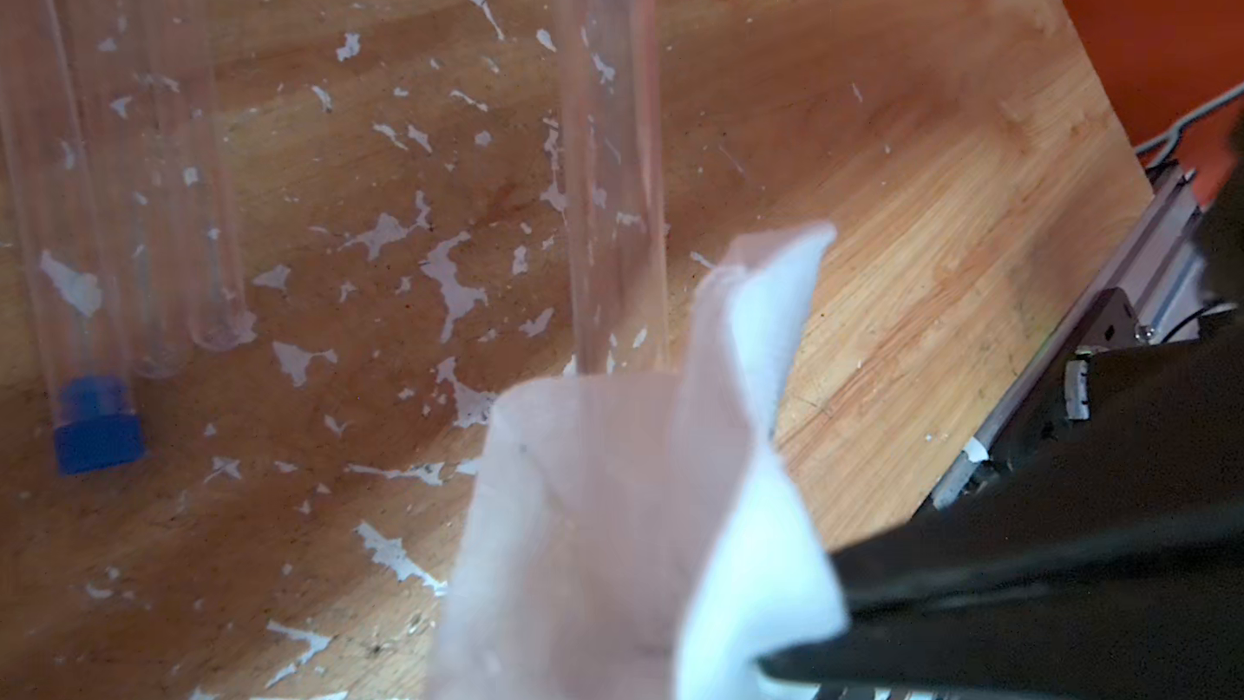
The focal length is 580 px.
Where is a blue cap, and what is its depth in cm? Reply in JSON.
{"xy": [99, 443], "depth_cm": 14.0}
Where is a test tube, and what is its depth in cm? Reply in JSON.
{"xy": [70, 278], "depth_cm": 15.1}
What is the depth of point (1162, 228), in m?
0.481
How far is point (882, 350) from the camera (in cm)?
29.3
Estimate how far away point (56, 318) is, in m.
0.148
